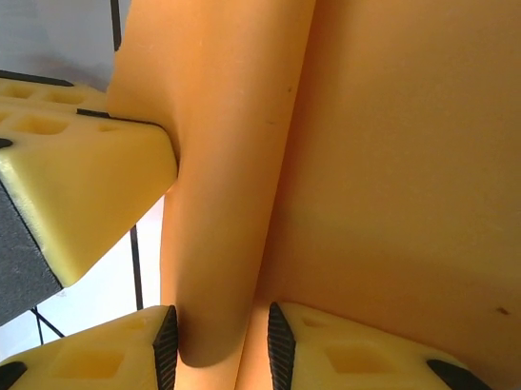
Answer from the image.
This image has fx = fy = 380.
To grab the paper at (388, 143), do I steer left or right? Answer: Looks like right.
in the cam frame, jaws up or down toward the paper at (388, 143) Answer: Up in the wrist-cam view.
